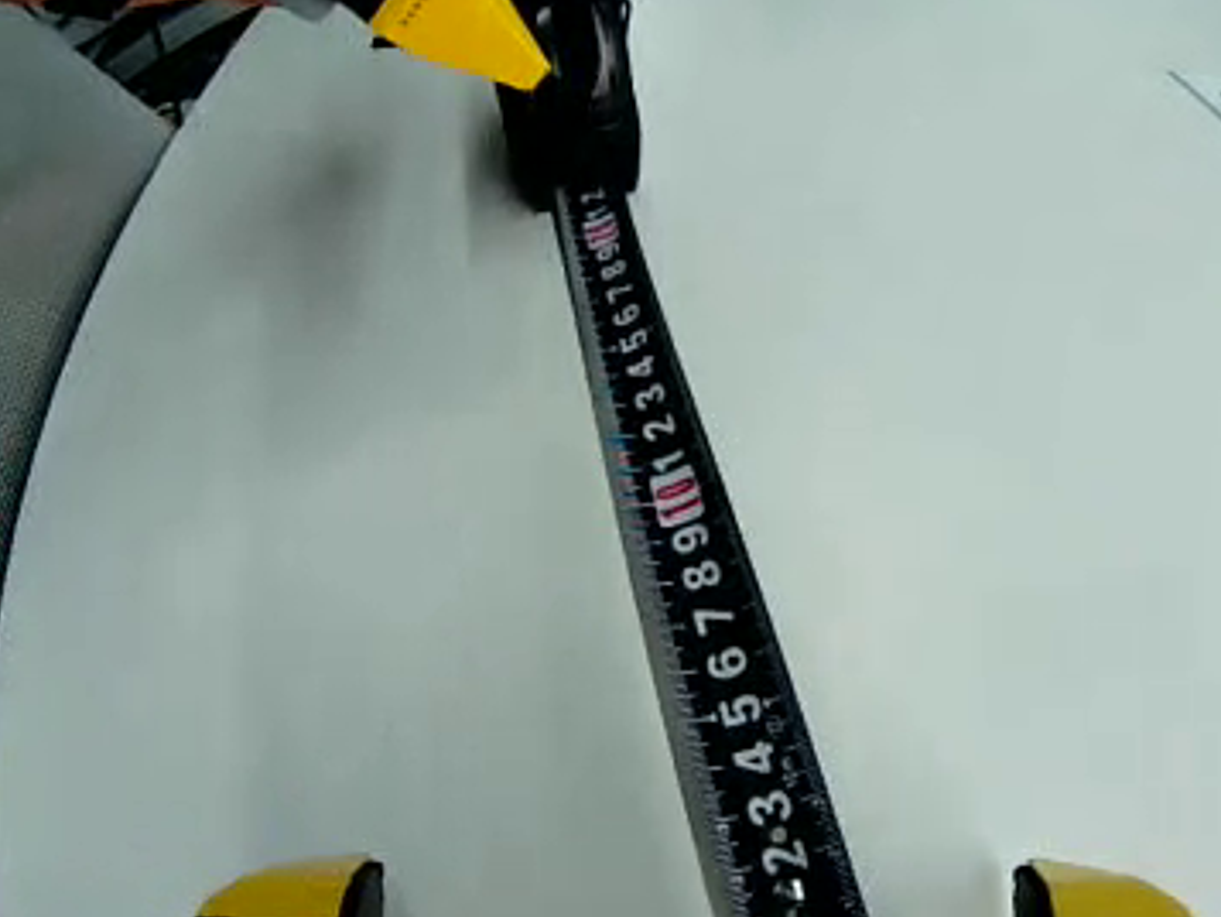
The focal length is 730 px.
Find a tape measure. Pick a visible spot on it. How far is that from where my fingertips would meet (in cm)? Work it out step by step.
Where the fingertips would meet: at (697, 862), depth ≈ 12.5 cm
Tape measure: at (740, 744), depth ≈ 13.3 cm
Ahead = object depth - fingertip depth = 13.3 - 12.5 = 0.8 cm
Right of the fingertips ≈ 0.8 cm
Down from the fingertips ≈ -2.1 cm
Straight-line distance = √(ahead² + right² + down²) = √(0.8² + 0.8² + (-2.1)²) = 2.4 cm
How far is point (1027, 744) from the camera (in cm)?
14.1
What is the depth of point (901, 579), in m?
0.16
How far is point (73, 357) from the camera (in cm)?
23.4
